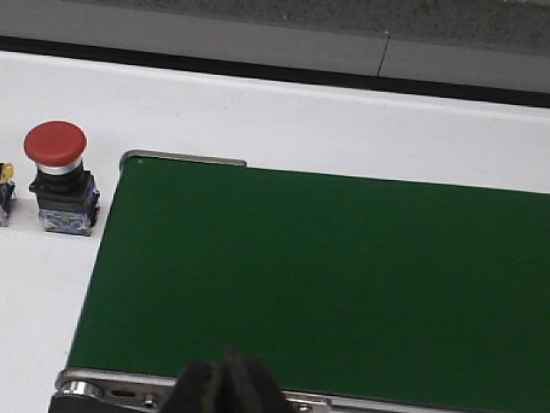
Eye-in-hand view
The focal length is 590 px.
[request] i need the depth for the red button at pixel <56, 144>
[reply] 0.370 meters
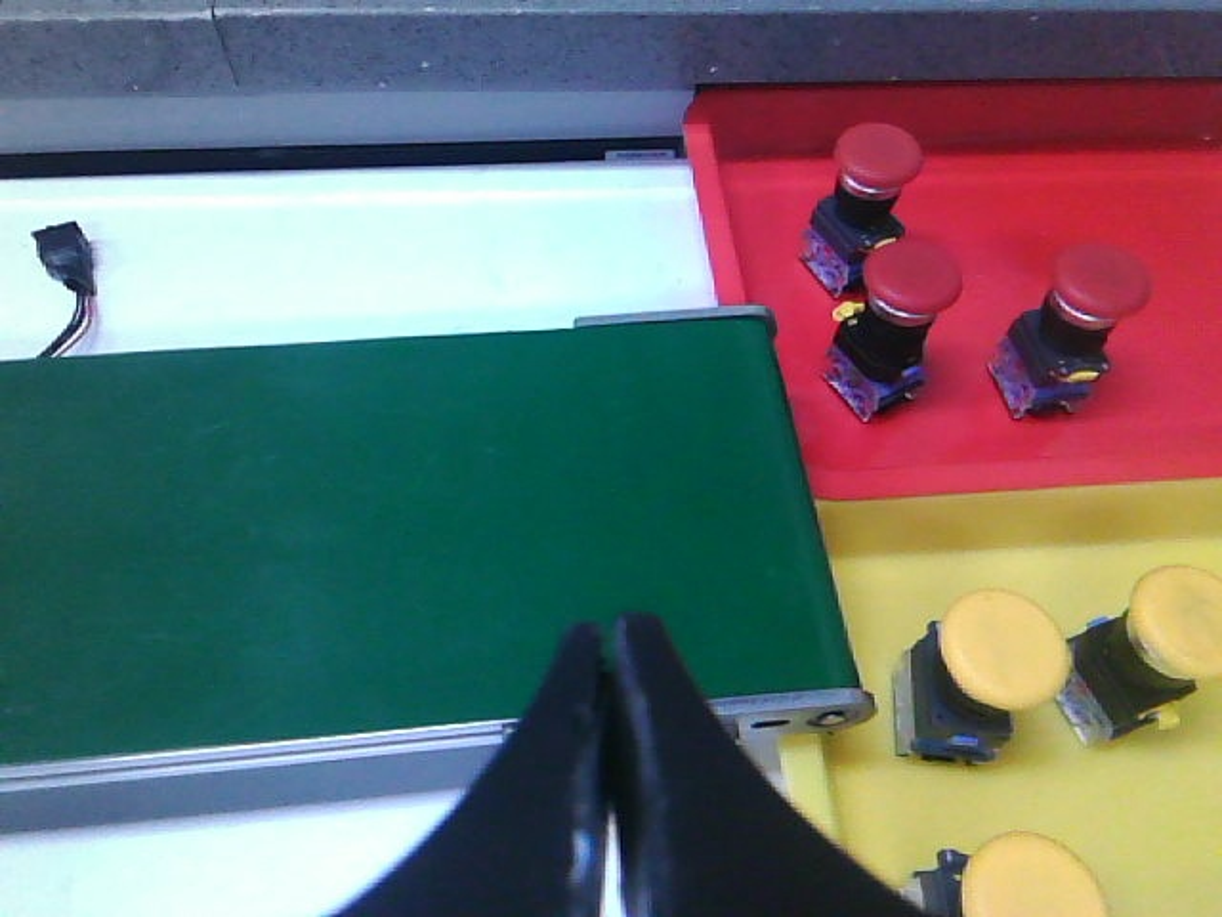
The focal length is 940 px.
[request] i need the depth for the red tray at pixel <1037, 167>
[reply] 0.521 meters
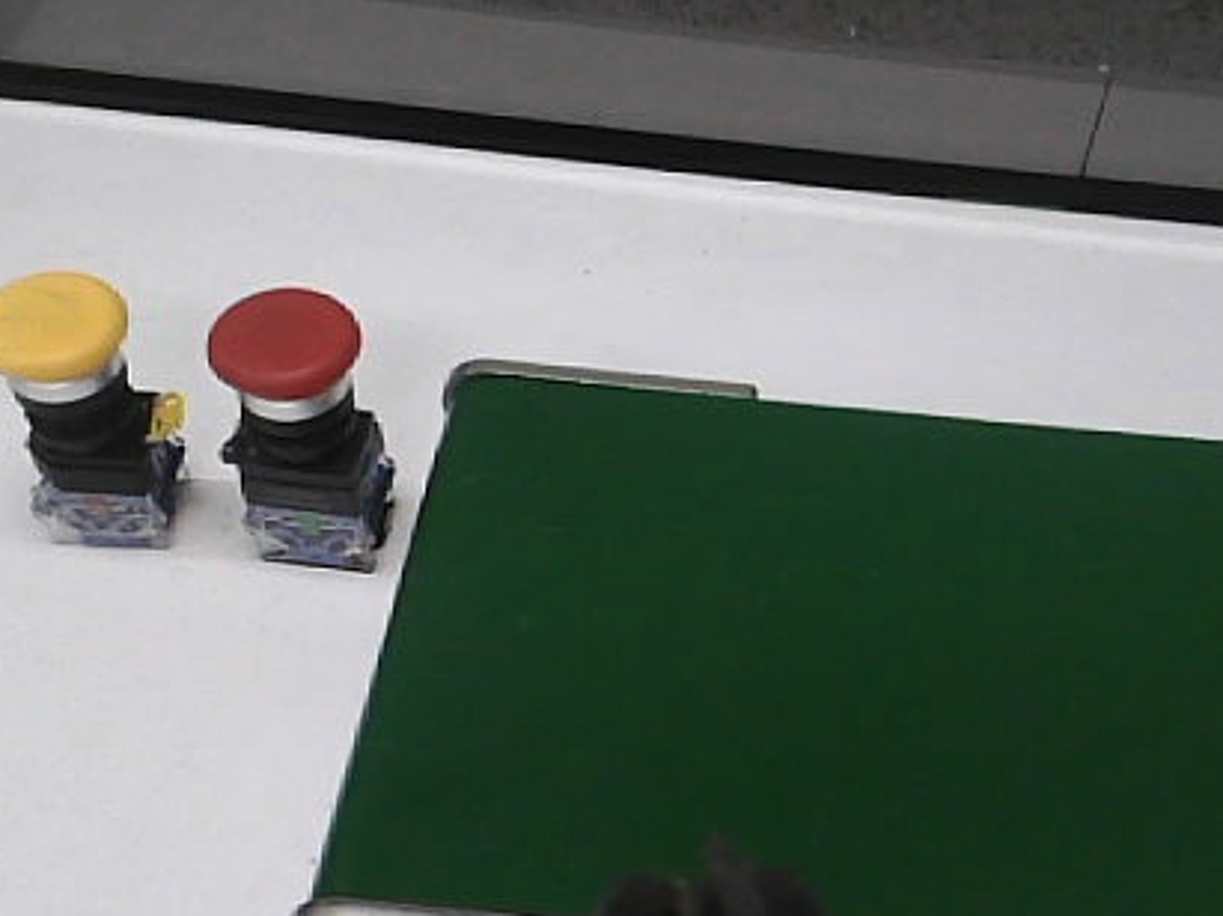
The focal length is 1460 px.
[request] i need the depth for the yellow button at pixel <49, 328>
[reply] 0.370 meters
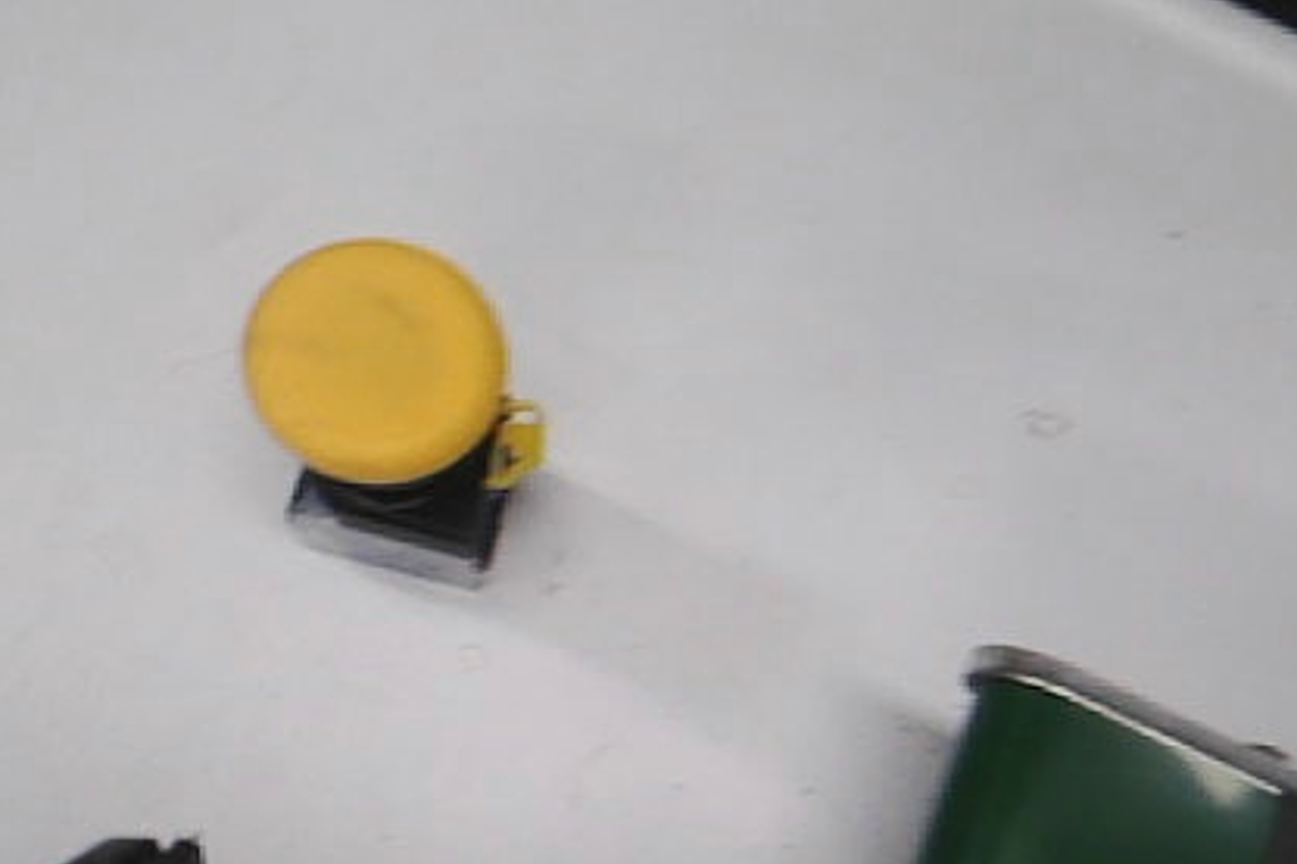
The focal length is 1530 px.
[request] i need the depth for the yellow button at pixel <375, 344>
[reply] 0.224 meters
